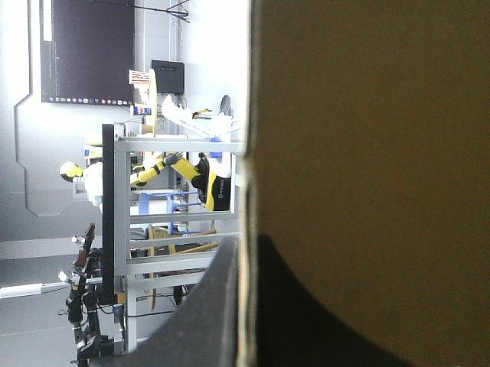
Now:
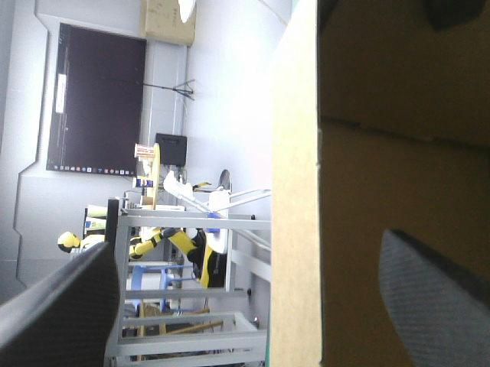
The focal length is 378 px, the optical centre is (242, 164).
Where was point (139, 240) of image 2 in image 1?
[142, 168]
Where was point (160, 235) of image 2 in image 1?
[163, 162]
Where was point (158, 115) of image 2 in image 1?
[152, 40]
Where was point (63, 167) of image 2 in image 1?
[59, 99]
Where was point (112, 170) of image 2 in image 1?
[110, 101]
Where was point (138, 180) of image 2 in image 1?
[136, 108]
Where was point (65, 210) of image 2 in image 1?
[66, 143]
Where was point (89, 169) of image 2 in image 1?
[85, 100]
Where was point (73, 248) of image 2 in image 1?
[75, 177]
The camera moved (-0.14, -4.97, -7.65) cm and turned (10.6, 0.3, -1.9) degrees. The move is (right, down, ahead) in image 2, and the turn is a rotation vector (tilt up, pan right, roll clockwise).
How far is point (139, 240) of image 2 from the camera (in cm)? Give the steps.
In image 1: (142, 168)
Lens distortion: small
Without the rotation = (142, 168) rotated by (-10.6, -0.3, 1.9) degrees = (137, 235)
Parallax in y = 235 − 240 = -5 px, too small to triangulate
Estimated depth ≈ 351.0 cm
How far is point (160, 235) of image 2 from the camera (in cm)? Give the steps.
In image 1: (163, 162)
Lens distortion: small
Without the rotation = (163, 162) rotated by (-10.6, -0.3, 1.9) degrees = (159, 230)
Parallax in y = 230 − 235 = -5 px, too small to triangulate
Estimated depth ≈ 338.6 cm
